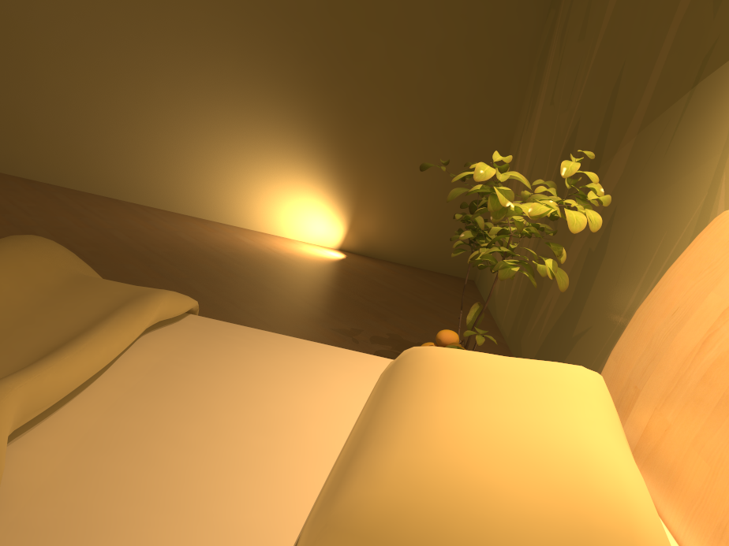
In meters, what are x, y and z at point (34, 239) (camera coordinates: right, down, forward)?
(-0.75, -0.07, 1.57)

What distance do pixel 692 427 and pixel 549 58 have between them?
9.75 ft

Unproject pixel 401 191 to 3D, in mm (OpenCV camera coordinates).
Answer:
(233, -511, 4359)

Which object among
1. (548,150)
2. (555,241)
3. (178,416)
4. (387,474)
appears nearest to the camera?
(387,474)

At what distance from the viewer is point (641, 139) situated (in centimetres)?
224

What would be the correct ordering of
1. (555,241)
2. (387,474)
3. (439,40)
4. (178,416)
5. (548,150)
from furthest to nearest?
(439,40)
(548,150)
(555,241)
(178,416)
(387,474)

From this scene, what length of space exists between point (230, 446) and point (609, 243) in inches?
63.9

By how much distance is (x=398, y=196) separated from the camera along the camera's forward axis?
437 centimetres

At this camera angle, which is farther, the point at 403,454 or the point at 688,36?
the point at 688,36

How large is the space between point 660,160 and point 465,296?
203 centimetres

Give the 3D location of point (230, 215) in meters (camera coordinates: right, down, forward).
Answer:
(-0.85, -0.36, 4.42)

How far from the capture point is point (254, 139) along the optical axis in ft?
14.1

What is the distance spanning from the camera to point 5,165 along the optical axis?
437 cm

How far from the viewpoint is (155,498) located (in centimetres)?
92

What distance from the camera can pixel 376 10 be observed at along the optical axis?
13.5 ft

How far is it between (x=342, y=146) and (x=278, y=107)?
1.51 ft

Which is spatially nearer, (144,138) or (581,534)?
(581,534)

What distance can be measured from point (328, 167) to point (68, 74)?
1680 millimetres

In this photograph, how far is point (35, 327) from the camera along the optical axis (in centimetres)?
126

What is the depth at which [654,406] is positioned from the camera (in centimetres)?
135

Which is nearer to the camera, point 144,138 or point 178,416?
point 178,416

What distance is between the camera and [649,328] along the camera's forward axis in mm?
1492

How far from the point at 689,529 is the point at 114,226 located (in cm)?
329
